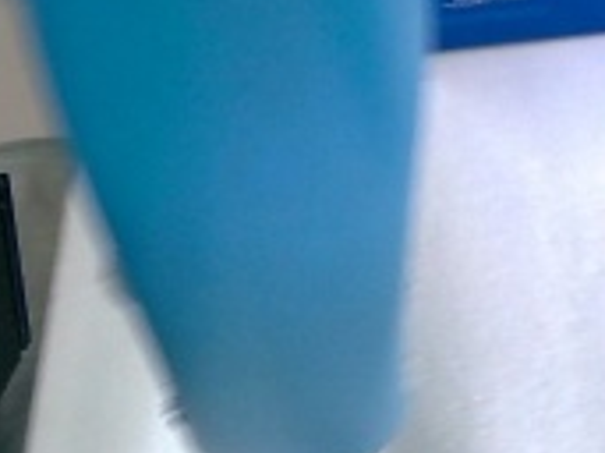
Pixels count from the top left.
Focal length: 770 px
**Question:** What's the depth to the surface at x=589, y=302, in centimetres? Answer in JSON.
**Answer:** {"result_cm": 25.7}

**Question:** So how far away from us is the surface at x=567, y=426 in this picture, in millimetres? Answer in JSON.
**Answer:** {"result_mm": 235}

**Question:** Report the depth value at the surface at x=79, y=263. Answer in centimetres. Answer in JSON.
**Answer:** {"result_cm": 28.9}

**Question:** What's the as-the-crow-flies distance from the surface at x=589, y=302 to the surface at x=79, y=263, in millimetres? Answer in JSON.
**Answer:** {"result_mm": 181}

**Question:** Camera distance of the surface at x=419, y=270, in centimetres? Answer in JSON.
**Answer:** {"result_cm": 27.1}

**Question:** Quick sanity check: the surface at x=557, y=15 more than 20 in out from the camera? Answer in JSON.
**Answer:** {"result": false}

